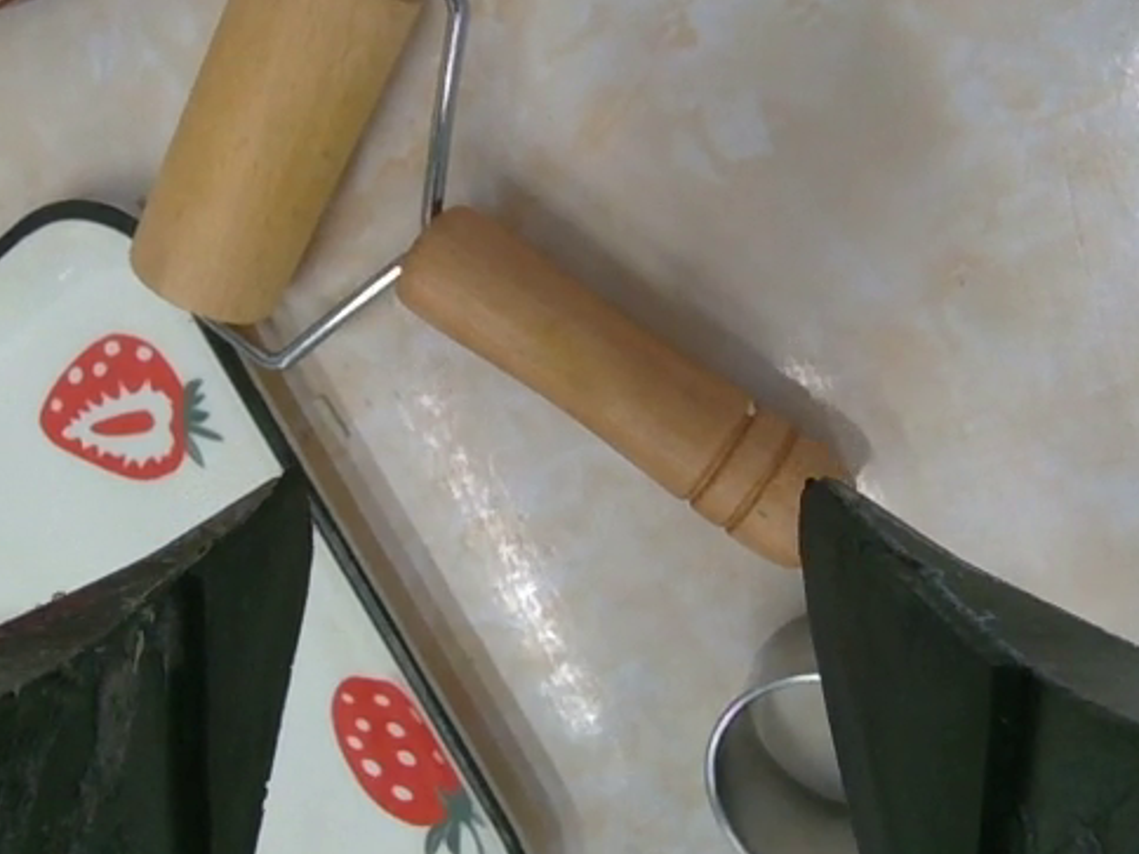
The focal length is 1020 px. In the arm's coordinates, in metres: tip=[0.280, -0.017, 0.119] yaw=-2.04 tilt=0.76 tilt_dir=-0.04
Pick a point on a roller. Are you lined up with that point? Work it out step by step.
Roller: at (323, 5)
Spot straight below the gripper: (704, 381)
Gap right in the image ≈ -0.083 m
Gap up in the image ≈ 0.082 m
Image right, in the arm's axes = (cos(yaw), sin(yaw)) = (cos(-2.04), sin(-2.04)) = (-0.452, -0.892)
Image up, in the arm's axes = (-sin(yaw), cos(yaw)) = (0.892, -0.452)
Move = gap right * image right + gap up * image up = -0.083 * (-0.452, -0.892) + 0.082 * (0.892, -0.452) = (0.111, 0.037) m
Goal = tip + move = (0.280, -0.017) + (0.111, 0.037) = (0.391, 0.020) m
Distance to move = sqrt(0.111^2 + 0.037^2) = 0.117 m
Lined up (within 0.02 m)? 0.117 >= 0.02, so no
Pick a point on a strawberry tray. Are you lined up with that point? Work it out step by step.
Strawberry tray: at (52, 412)
Spot straight below the gripper: (704, 381)
Gap right in the image ≈ -0.223 m
Gap up in the image ≈ -0.033 m
Image right, in the arm's axes = (cos(yaw), sin(yaw)) = (cos(-2.04), sin(-2.04)) = (-0.452, -0.892)
Image up, in the arm's axes = (-sin(yaw), cos(yaw)) = (0.892, -0.452)
Move = gap right * image right + gap up * image up = -0.223 * (-0.452, -0.892) + (-0.033) * (0.892, -0.452) = (0.071, 0.214) m
Goal = tip + move = (0.280, -0.017) + (0.071, 0.214) = (0.351, 0.197) m
Distance to move = sqrt(0.071^2 + 0.214^2) = 0.225 m
Lined up (within 0.02 m)? 0.225 >= 0.02, so no
